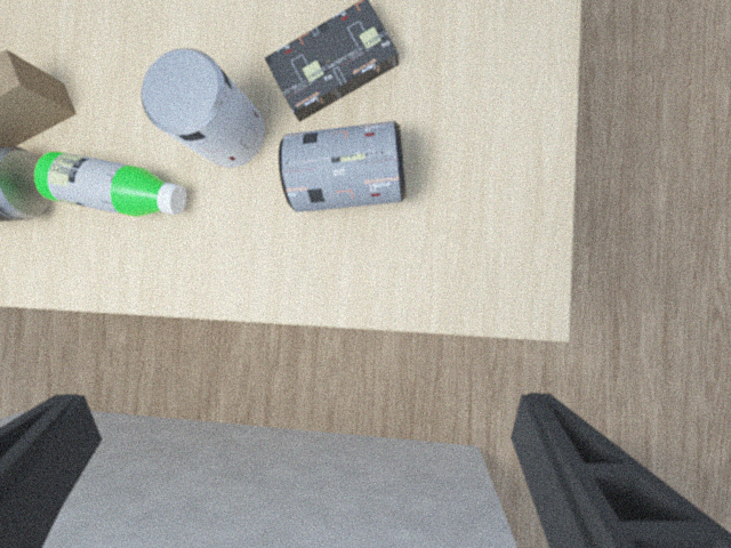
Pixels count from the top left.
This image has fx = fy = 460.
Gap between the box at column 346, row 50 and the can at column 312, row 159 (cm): 3 cm
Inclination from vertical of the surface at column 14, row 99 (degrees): 0°
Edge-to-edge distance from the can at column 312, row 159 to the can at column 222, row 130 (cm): 4 cm
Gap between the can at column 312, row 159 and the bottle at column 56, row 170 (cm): 11 cm
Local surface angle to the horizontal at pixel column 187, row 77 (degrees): 0°
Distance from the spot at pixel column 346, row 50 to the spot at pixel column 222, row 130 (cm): 15 cm
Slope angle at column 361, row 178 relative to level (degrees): 33°
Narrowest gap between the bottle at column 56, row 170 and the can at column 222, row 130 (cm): 4 cm
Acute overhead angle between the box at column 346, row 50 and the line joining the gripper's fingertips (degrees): 28°
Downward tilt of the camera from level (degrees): 83°
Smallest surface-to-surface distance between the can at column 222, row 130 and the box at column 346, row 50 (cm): 3 cm
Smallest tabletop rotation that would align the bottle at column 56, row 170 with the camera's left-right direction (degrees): 12°
